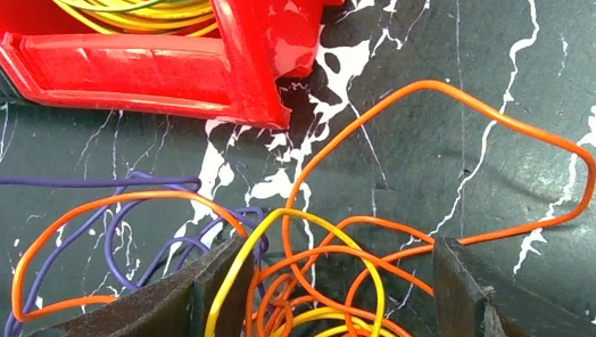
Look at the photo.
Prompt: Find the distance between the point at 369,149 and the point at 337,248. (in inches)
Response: 1.4

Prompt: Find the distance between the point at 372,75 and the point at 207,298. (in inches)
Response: 3.9

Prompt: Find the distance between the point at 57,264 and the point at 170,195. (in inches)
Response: 2.8

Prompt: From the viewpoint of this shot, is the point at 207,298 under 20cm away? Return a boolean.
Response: True

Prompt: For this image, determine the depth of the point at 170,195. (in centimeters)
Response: 20.7

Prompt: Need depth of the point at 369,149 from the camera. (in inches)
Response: 6.6

